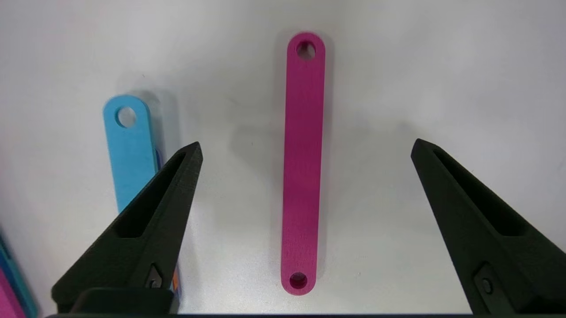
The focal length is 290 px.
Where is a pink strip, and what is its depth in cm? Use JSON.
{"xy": [305, 70], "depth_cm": 13.2}
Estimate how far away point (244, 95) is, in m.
0.14
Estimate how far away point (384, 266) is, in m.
0.15
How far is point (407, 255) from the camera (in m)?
0.15
